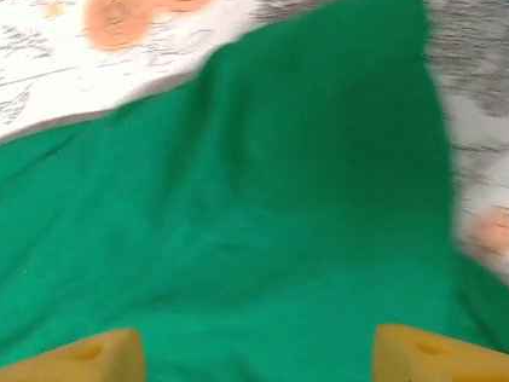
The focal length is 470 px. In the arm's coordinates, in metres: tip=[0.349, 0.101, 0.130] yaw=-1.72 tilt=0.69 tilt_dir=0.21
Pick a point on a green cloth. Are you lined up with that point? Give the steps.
Green cloth: pixel (253, 214)
Where the gripper would land if it went straight down: (323, 306)
Error right in the image ≈ -0.027 m
Error up in the image ≈ 0.036 m
Image right, in the arm's axes = (cos(yaw), sin(yaw)) = (cos(-1.72), sin(-1.72)) = (-0.149, -0.989)
Image up, in the arm's axes = (-sin(yaw), cos(yaw)) = (0.989, -0.149)
Move = error right · image right + error up · image up = -0.027 · (-0.149, -0.989) + 0.036 · (0.989, -0.149) = (0.040, 0.021) m
Goal = tip + move = (0.349, 0.101) + (0.040, 0.021) = (0.389, 0.122) m
Distance to move = √(0.040² + 0.021²) = 0.045 m
Lined up (within 0.02 m)? 0.045 ≥ 0.02, so no
